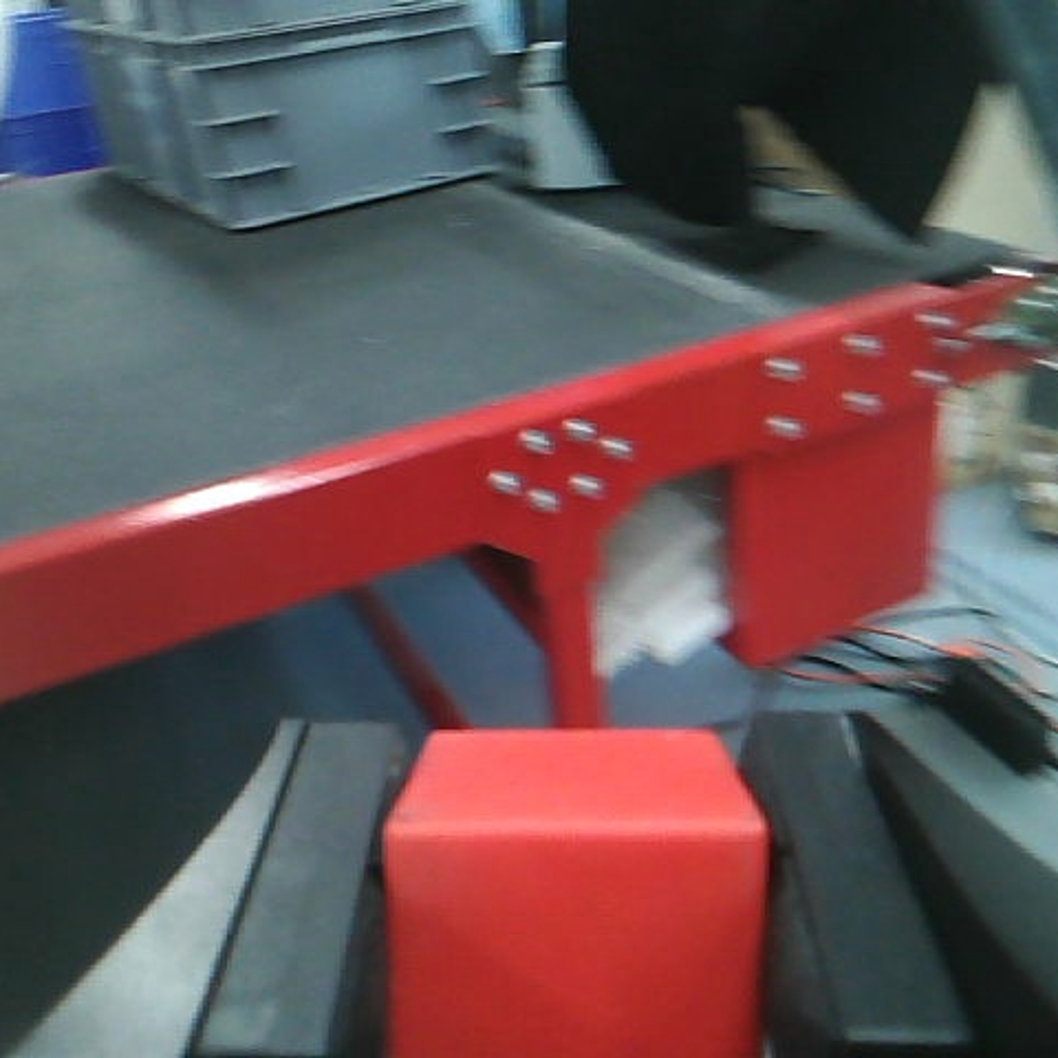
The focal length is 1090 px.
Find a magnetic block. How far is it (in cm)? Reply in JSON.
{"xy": [574, 893], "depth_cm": 9.5}
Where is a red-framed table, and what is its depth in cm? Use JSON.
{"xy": [300, 519], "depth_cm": 78.8}
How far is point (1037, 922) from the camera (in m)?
0.08
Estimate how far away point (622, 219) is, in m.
1.30
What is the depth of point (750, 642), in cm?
108.5
